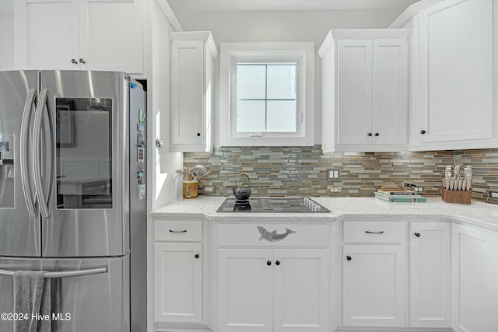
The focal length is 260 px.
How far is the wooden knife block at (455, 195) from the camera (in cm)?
213.7
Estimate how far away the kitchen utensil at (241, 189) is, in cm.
216.8
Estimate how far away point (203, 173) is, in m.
2.451
